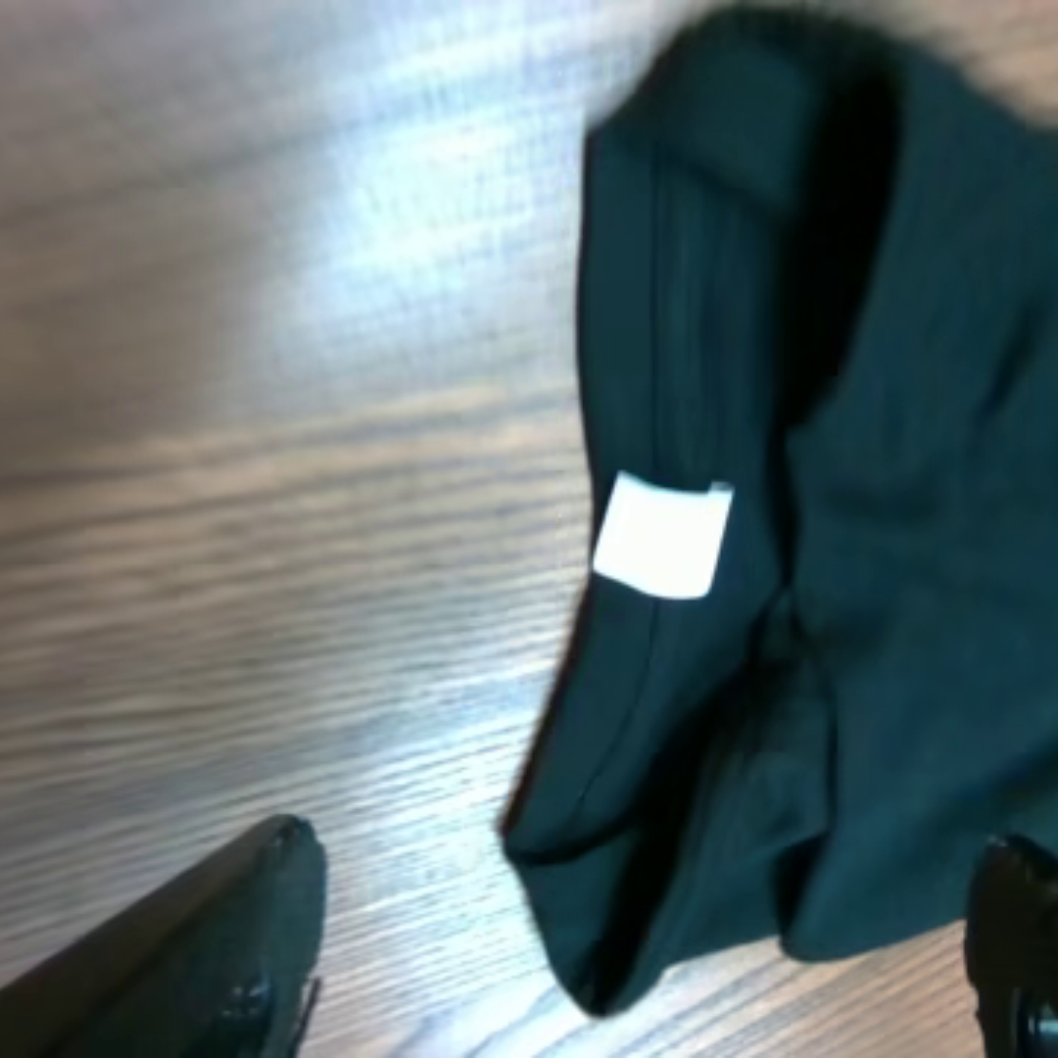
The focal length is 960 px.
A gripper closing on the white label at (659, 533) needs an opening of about 29 millimetres.
